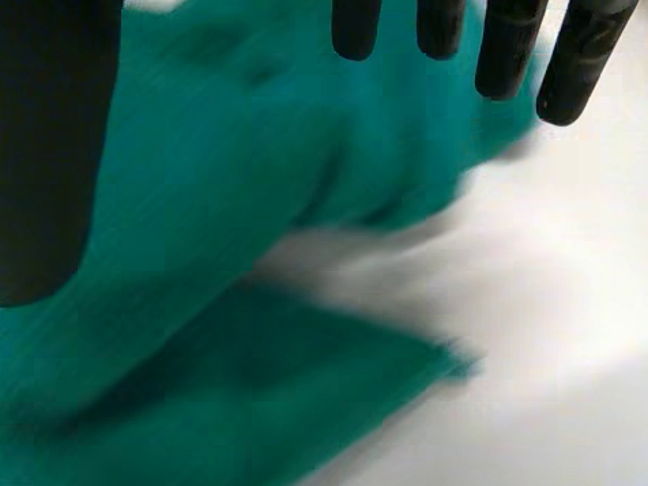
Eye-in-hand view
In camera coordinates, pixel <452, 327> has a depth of 32.3cm.
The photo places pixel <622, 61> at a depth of 54.1cm.
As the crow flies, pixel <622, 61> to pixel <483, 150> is 26.7cm.
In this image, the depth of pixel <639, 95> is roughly 50.2cm.
